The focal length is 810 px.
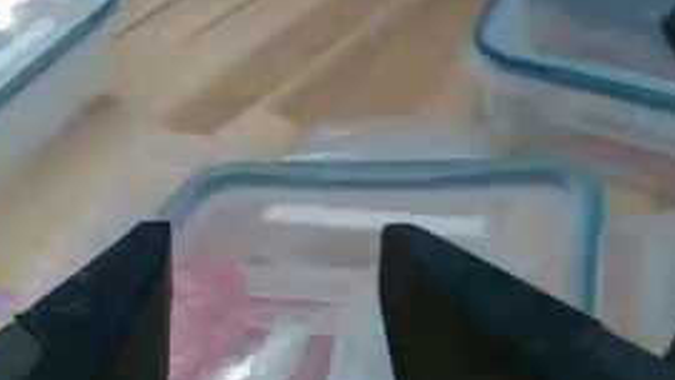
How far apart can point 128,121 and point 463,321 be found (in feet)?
1.521

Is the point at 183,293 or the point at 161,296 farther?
the point at 183,293

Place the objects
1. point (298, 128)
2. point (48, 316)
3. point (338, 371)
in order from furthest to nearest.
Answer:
point (298, 128) → point (338, 371) → point (48, 316)

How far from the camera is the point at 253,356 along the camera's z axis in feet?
1.291

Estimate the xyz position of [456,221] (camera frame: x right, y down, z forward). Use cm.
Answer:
(5.8, 1.5, 44.1)

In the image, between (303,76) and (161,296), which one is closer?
(161,296)

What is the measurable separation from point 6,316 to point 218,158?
6.42 inches

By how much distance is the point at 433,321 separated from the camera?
0.287 ft

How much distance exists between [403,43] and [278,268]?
0.228 m

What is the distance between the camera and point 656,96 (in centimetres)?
44.4

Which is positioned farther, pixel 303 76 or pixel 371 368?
pixel 303 76

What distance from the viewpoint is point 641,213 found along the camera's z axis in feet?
1.605

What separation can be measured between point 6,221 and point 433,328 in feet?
1.354

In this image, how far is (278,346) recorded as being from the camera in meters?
0.398

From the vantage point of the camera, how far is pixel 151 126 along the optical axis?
1.684 ft

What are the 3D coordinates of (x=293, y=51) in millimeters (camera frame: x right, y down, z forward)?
(-33, -99, 578)

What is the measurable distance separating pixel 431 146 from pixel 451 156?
1.4cm

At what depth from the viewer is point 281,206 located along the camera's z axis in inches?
17.72

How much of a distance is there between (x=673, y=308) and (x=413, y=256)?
387mm

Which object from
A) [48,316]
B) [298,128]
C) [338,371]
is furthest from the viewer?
[298,128]

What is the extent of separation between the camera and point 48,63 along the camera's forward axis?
1.493 ft

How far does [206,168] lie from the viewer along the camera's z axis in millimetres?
477

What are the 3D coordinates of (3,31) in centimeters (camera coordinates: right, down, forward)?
(-21.2, -10.0, 48.2)
